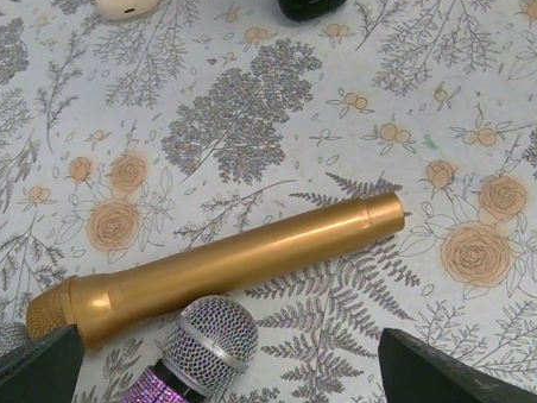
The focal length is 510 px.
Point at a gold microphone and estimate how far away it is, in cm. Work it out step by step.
Position in the image: (105, 301)
Edge pixels: (27, 328), (404, 224)
Span in pixels = sqrt((404 - 27)**2 + (328 - 224)**2) = 391 px
Physical span ~ 23.0 cm
Depth = focal length * physical span / span in pixels = 510 * 23.0 / 391 = 30.0 cm
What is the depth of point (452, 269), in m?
0.305
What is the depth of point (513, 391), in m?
0.097
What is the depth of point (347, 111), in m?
0.349
